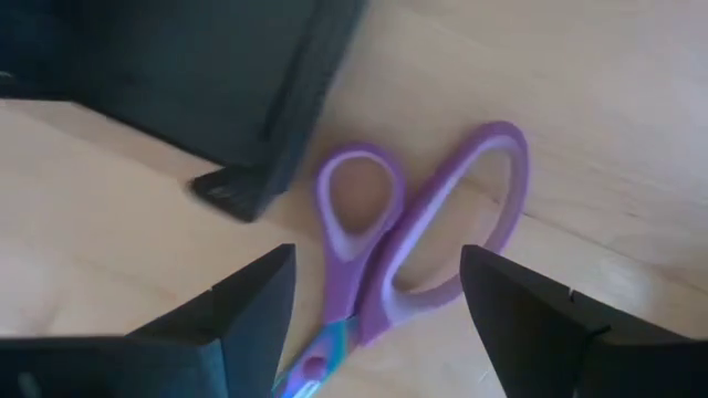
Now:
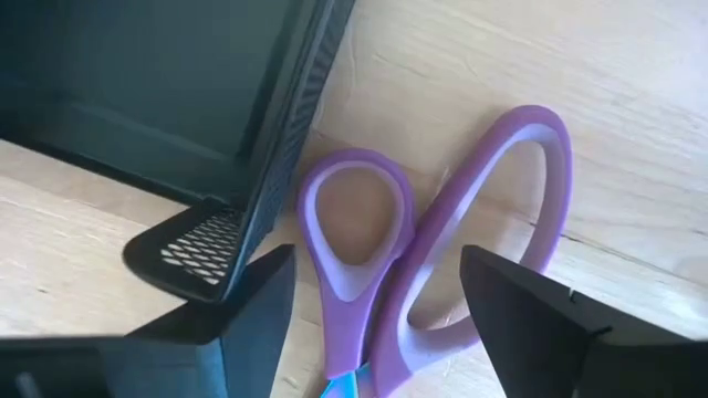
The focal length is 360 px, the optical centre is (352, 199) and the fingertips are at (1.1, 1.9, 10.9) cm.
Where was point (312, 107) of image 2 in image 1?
[322, 105]
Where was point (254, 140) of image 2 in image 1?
[274, 124]
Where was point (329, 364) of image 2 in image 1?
[325, 307]
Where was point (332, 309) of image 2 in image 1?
[332, 267]
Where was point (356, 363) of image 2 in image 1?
[348, 311]
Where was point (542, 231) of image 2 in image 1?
[506, 216]
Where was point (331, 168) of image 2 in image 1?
[340, 156]
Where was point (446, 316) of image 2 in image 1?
[426, 282]
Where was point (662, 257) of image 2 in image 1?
[600, 233]
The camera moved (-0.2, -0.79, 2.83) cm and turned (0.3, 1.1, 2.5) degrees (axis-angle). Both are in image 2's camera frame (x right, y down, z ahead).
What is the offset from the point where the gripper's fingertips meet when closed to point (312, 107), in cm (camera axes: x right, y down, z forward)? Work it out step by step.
Match in image 1: (322, 105)
Lens distortion: small
Corrected for the turn = (322, 105) rotated by (-0.3, -1.1, -2.5) degrees = (311, 108)
Disparity in x = 311 - 312 = -1 px, too small to triangulate
Depth ≈ 9.3 cm
Right of the camera = (x - centre x) · depth / focal length = (312 - 352) · 9.3 / 360 = -1.0 cm
Down from the camera = (y - centre y) · depth / focal length = (107 - 199) · 9.3 / 360 = -2.4 cm
From the fingertips = (right, down, depth) - fingertips = (-1.0, -2.4, 9.3) - (1.1, 1.9, 10.9) = (-2.1, -4.3, -1.6) cm
Would closing now pinch that exact spot? no
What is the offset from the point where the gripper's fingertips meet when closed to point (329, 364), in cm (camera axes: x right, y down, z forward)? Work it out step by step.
Match in image 1: (325, 307)
Lens distortion: small
Corrected for the turn = (325, 307) rotated by (-0.3, -1.1, -2.5) degrees = (323, 310)
Disparity in y = 310 - 364 = -54 px
Pixels from centre = 310 - 199 = 111 px
Depth = (focal length · move down - pixels from centre · move ahead) / disparity = (360 · (-0.79) - 111 · 2.83) / (-54) = (-284.4 - 314.13) / (-54) = -598.53 / (-54) = 11.1 cm
Right of the camera = (x - centre x) · depth / focal length = (329 - 352) · 11.1 / 360 = -0.7 cm
Down from the camera = (y - centre y) · depth / focal length = (364 - 199) · 11.1 / 360 = 5.1 cm
From the fingertips = (right, down, depth) - fingertips = (-0.7, 5.1, 11.1) - (1.1, 1.9, 10.9) = (-1.8, 3.2, 0.2) cm
Would closing now pinch that exact spot? no
